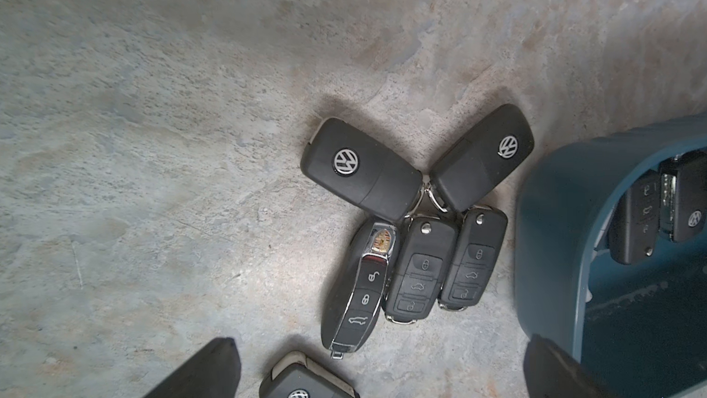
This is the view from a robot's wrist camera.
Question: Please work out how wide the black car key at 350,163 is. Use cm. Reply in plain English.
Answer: The black car key at 350,163 measures 3.2 centimeters across.

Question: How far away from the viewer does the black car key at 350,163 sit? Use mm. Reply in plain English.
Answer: The distance between the lens and the black car key at 350,163 is 153 millimeters.

